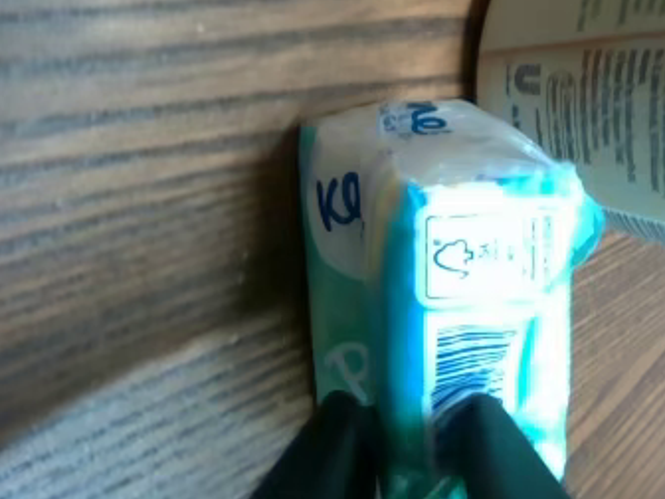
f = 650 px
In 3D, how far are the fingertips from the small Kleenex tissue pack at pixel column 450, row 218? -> That's about 3.6 centimeters.
